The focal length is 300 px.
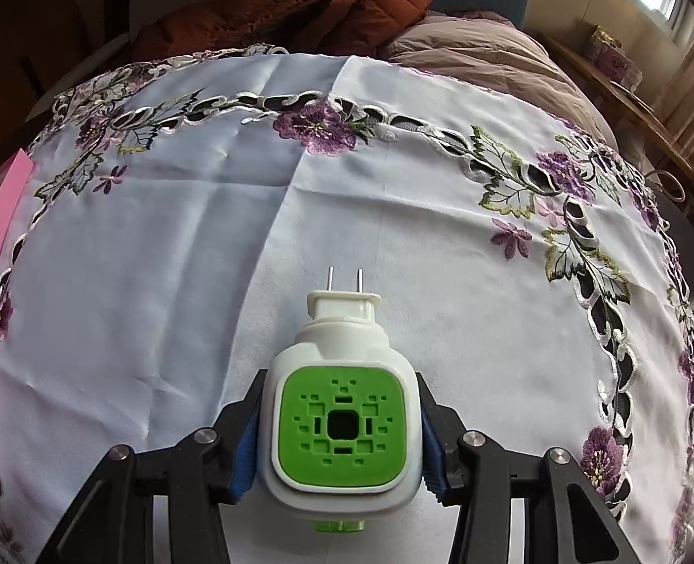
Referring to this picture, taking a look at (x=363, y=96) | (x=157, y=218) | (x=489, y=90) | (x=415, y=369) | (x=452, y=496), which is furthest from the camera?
(x=489, y=90)

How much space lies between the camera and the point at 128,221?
143 millimetres

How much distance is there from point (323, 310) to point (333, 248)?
0.048m

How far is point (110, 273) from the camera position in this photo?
128 mm

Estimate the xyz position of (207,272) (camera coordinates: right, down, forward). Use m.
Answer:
(-0.067, -0.005, 0.134)

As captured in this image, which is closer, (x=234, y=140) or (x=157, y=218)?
(x=157, y=218)

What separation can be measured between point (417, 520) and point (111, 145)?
317 mm

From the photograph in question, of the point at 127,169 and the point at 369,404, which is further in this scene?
the point at 127,169

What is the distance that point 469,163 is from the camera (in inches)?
7.37

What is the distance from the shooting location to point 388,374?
8.6 cm

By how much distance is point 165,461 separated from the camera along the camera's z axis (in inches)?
2.52

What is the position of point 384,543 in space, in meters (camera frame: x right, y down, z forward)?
(0.016, 0.103, 0.086)

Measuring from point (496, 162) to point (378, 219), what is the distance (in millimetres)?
116

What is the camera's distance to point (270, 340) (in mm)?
123

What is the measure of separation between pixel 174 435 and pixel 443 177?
0.201m

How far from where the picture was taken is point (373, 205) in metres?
0.161

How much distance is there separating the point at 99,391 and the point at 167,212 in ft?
0.340

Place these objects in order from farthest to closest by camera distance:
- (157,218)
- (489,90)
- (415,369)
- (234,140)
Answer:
1. (489,90)
2. (234,140)
3. (157,218)
4. (415,369)

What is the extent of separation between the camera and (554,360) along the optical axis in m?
0.130

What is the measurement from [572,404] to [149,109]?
0.378 metres

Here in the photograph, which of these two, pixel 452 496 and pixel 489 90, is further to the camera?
pixel 489 90

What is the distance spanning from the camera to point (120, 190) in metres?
0.153

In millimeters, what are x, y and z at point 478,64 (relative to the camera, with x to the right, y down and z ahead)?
(184, -305, 314)
